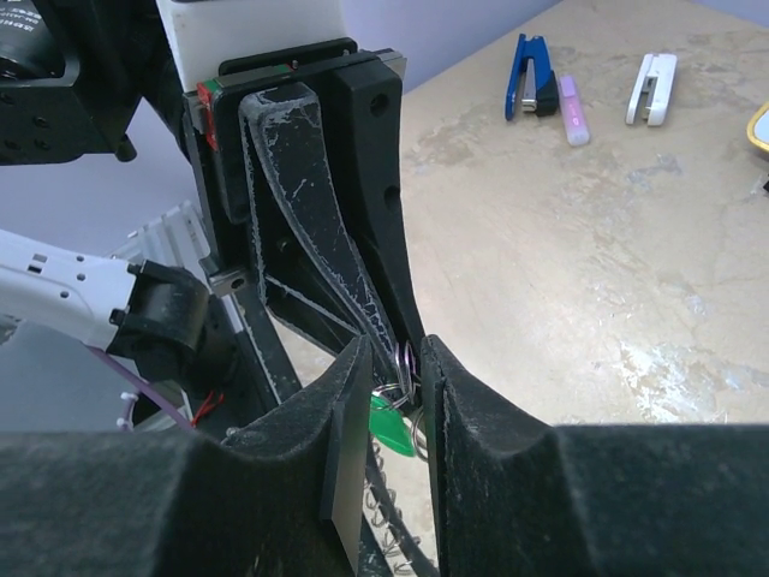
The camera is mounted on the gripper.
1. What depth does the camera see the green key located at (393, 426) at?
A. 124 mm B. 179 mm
B
